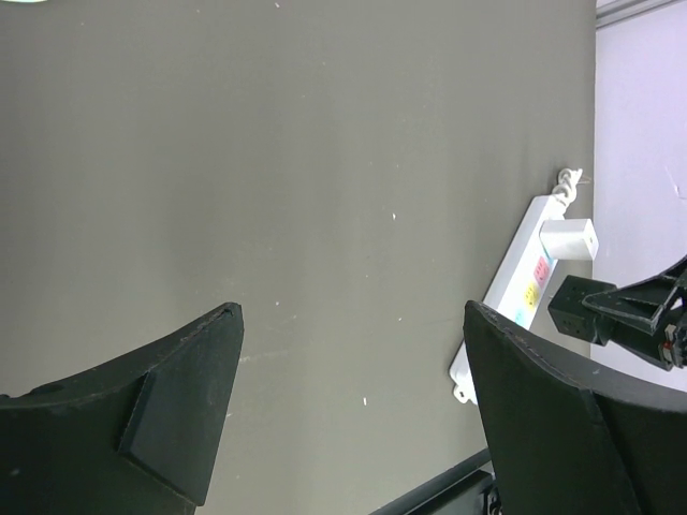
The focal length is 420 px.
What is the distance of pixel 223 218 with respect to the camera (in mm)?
312

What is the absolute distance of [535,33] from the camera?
1.967 feet

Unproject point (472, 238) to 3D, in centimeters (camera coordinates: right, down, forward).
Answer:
(15.2, -2.4, 51.5)

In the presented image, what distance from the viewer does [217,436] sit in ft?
0.40

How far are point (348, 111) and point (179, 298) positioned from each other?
0.726 ft

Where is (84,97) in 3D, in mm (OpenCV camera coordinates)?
(-161, -98, 252)

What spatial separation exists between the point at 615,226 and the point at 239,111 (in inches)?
29.15

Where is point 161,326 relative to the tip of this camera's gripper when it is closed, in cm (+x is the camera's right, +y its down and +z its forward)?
(-12.9, 2.8, 13.7)

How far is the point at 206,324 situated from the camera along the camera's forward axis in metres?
0.12

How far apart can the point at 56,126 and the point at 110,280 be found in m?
0.10

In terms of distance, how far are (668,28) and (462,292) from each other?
0.62m

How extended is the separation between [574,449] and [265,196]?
0.961ft

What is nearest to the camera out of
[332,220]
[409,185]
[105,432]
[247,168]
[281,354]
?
[105,432]

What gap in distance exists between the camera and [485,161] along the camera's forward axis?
0.53 m

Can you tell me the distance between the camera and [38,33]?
23.7 centimetres

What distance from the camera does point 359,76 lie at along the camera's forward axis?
39.0 centimetres

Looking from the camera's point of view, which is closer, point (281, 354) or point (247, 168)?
point (247, 168)

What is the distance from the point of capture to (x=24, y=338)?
23.8cm

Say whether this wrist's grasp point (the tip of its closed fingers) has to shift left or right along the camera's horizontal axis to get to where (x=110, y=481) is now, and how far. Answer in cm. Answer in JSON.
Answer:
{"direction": "left", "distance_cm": 4.2}

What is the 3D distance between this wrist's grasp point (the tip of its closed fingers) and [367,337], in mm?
266

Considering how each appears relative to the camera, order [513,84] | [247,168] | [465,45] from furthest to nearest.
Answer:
[513,84], [465,45], [247,168]

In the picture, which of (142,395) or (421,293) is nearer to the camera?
(142,395)

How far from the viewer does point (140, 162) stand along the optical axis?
27.3 cm

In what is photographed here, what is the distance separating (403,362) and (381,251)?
0.12 metres

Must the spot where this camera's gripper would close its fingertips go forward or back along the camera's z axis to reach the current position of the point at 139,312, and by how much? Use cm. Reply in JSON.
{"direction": "forward", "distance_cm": 12.7}

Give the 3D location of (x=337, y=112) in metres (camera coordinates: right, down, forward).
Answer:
(-0.010, -0.131, 0.376)
